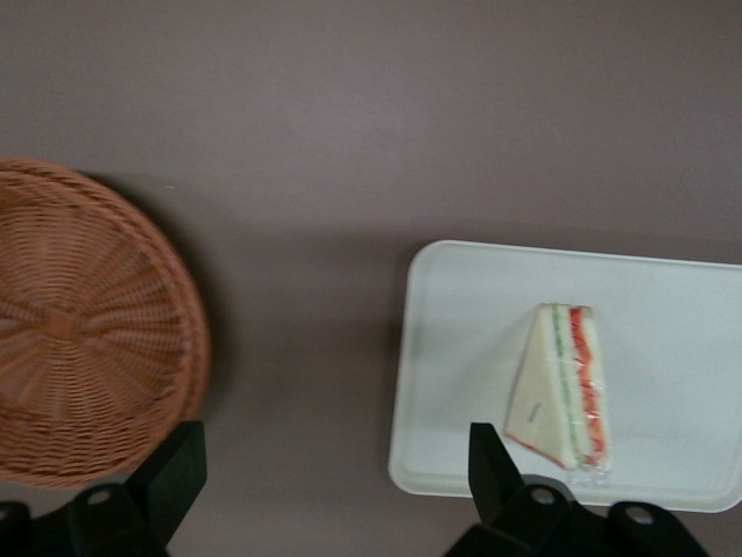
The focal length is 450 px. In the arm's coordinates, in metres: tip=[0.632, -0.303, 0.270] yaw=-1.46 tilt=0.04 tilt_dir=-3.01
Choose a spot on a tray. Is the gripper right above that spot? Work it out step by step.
Tray: at (683, 302)
Where the gripper would land: (359, 281)
Offset right in the image ≈ 0.308 m
Offset up in the image ≈ -0.024 m
Image right, in the arm's axes = (cos(yaw), sin(yaw)) = (cos(-1.46), sin(-1.46)) = (0.111, -0.994)
Image up, in the arm's axes = (-sin(yaw), cos(yaw)) = (0.994, 0.111)
Move = offset right × image right + offset up × image up = 0.308 × (0.111, -0.994) + (-0.024) × (0.994, 0.111) = (0.010, -0.309) m
New position = tip + move = (0.632, -0.303) + (0.010, -0.309) = (0.642, -0.612) m
Distance to move = √(0.010² + (-0.309)²) = 0.309 m
Lined up (within 0.02 m)? 0.309 ≥ 0.02, so no
